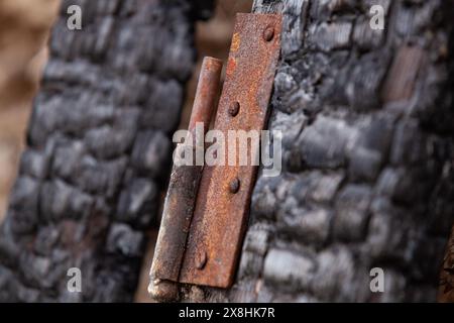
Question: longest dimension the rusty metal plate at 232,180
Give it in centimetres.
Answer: 11.8

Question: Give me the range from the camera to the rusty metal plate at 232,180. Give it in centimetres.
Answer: 52.9

